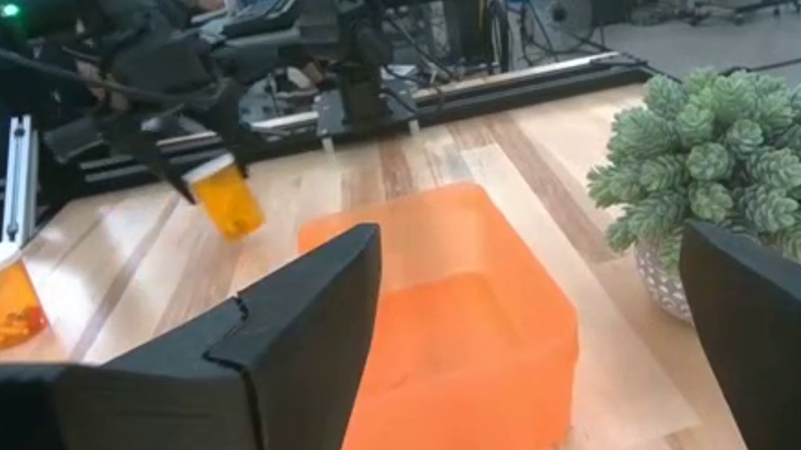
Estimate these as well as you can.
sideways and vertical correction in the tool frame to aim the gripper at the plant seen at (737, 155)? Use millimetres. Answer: 124 to the right and 57 down
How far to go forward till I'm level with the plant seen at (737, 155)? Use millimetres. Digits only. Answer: 188
